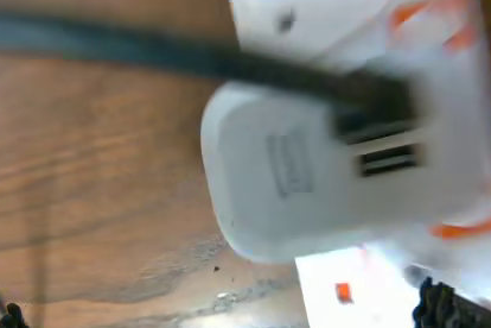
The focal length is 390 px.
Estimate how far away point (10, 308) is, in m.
0.200
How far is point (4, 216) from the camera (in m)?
0.198
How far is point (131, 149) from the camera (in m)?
0.172
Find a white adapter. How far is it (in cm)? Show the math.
Pixel: (311, 191)
Edges: (207, 180), (478, 138)
Size in the image = √((478 - 207)² + (180 - 138)²) = 274 px
True size ≈ 6.3 cm
Distance = focal length × true size / size in the image = 390 × 6.3 / 274 = 9.0 cm
